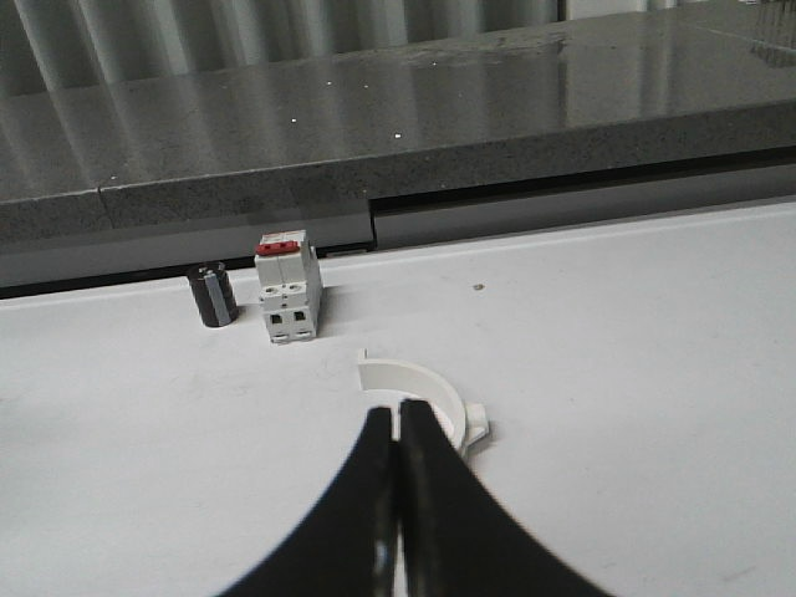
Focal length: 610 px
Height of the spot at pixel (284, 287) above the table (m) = 0.040
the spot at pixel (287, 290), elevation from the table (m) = 0.042
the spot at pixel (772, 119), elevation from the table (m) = 0.082
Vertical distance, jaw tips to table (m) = 0.171
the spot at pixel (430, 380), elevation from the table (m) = 0.016
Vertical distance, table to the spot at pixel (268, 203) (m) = 0.066
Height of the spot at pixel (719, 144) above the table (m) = 0.066
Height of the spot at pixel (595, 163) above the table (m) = 0.064
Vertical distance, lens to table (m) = 0.256
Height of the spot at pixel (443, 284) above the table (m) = 0.000
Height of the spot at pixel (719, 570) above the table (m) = 0.000
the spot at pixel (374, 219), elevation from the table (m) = 0.033
